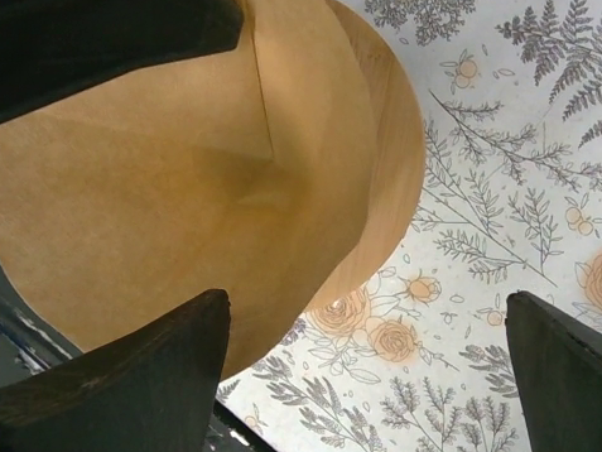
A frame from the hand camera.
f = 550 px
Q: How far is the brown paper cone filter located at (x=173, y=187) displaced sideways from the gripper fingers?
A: Compared with the fingertips, the brown paper cone filter located at (x=173, y=187) sits off to the side by 6.1 centimeters left.
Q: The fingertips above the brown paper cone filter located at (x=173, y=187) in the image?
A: No.
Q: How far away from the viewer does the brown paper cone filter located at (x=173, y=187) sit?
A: The camera is separated from the brown paper cone filter located at (x=173, y=187) by 17.1 centimeters.
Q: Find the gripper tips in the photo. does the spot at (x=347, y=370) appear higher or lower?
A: The spot at (x=347, y=370) is lower in the photo.
